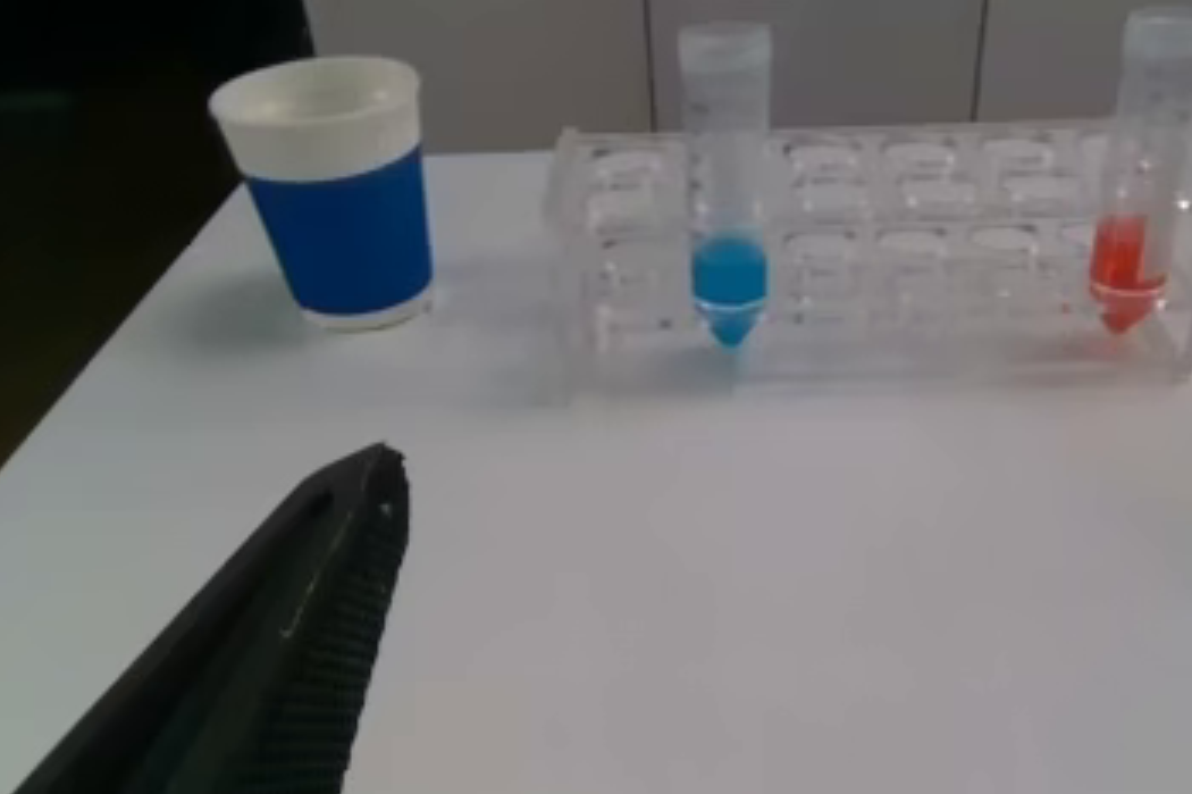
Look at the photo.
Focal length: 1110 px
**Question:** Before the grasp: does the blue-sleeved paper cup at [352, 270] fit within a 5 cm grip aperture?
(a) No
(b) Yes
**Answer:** a

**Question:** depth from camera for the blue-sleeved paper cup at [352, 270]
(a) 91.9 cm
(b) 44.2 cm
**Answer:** b

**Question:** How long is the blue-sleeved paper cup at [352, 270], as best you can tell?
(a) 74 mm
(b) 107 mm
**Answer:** b

